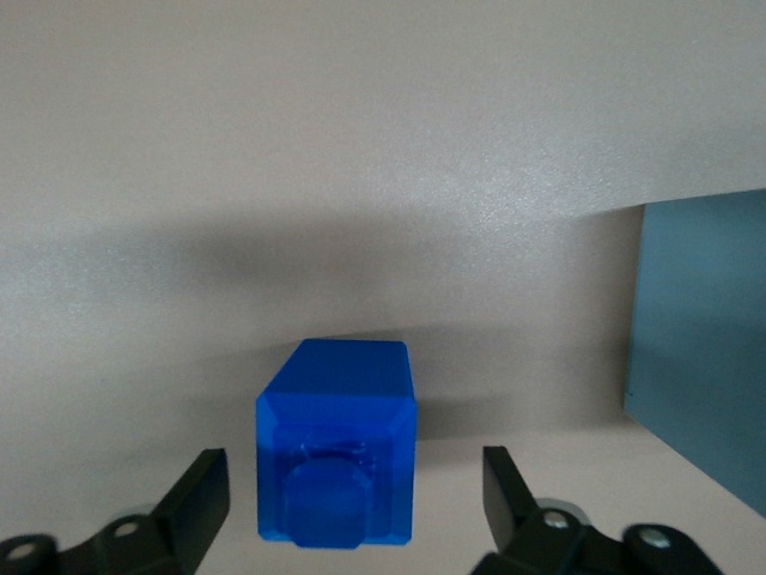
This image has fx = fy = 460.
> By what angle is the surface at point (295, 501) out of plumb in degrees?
83
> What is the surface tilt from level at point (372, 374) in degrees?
90
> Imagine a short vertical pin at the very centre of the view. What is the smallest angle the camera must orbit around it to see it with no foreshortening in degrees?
84
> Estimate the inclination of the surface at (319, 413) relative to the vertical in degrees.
45
